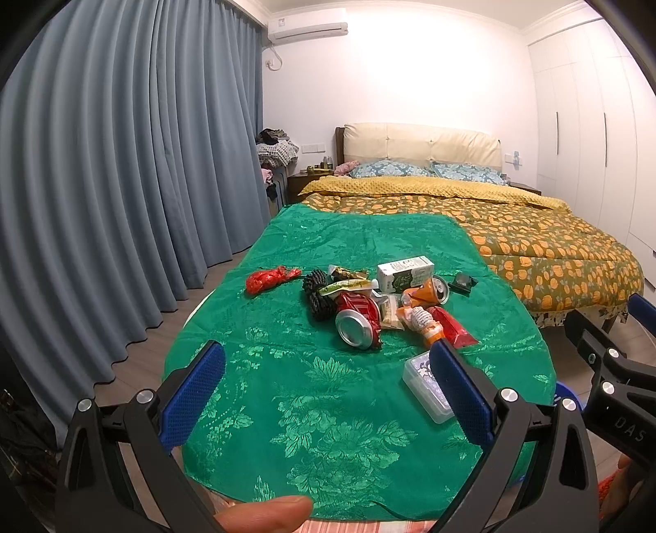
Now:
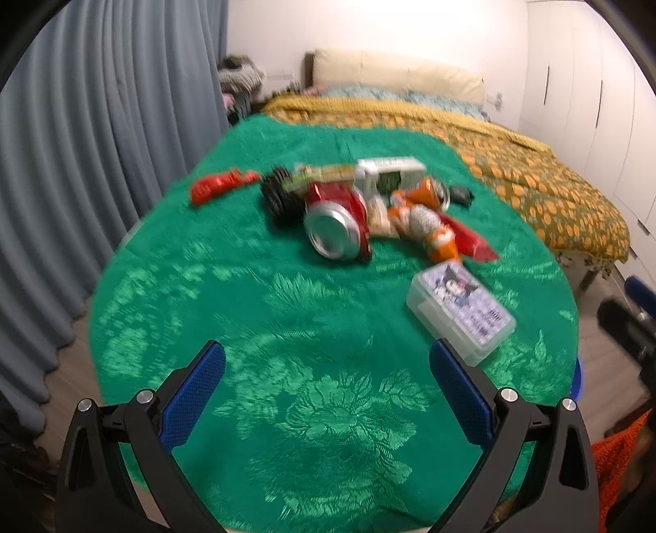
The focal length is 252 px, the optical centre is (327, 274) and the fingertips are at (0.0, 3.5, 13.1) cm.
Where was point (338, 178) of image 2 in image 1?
[359, 288]
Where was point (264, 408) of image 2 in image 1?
[303, 440]
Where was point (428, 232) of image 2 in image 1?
[423, 326]
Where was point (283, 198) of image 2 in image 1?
[320, 299]
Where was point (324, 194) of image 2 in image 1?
[349, 301]
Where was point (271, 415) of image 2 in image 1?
[307, 444]
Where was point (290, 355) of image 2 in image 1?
[322, 409]
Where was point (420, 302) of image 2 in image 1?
[410, 378]
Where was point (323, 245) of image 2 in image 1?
[348, 338]
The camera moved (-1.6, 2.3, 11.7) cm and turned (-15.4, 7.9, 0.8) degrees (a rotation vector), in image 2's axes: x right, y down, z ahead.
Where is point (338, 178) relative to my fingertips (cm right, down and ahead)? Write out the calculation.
Same point in image 1: (359, 288)
Lens distortion: too large to triangulate
Depth by eye ≈ 25.4 cm
Right of the camera ≈ 1.1 cm
Down from the camera ≈ -10.3 cm
From the fingertips = (right, down, depth) - fingertips = (1.1, -10.3, 25.4) - (0.0, 3.5, 13.1) = (1.1, -13.8, 12.3) cm
If I closed now, would that point be between the fingertips? no
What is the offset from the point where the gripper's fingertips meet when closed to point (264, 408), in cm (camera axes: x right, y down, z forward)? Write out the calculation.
Same point in image 1: (303, 440)
Lens distortion: too large to triangulate
Depth by eye ≈ 15.4 cm
Right of the camera ≈ -4.4 cm
Down from the camera ≈ 9.4 cm
From the fingertips = (right, down, depth) - fingertips = (-4.4, 9.4, 15.4) - (0.0, 3.5, 13.1) = (-4.4, 5.9, 2.3) cm
If I closed now, would that point be between the fingertips? no
